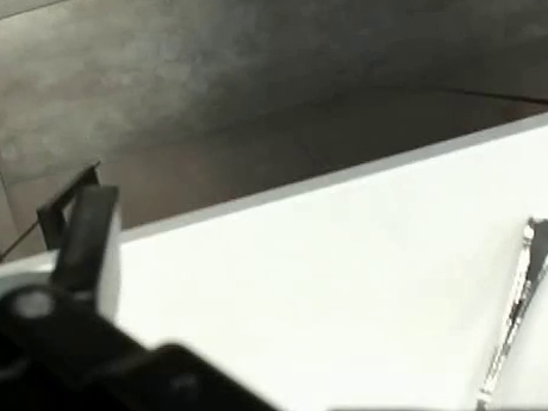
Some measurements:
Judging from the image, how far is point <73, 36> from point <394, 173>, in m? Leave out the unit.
0.860
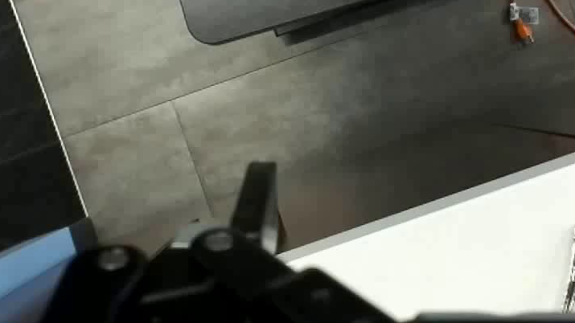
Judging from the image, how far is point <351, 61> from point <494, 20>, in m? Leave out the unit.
0.318
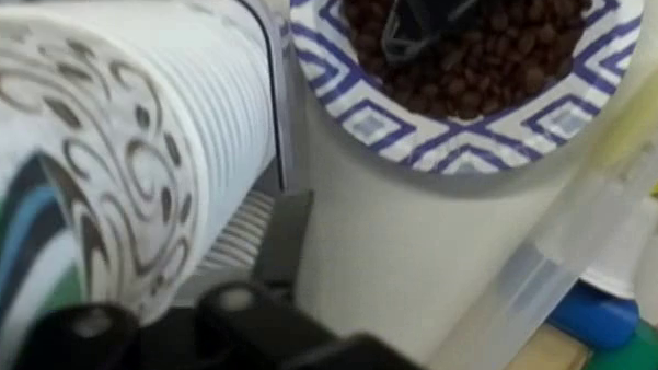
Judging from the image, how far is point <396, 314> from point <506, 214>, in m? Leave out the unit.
0.079
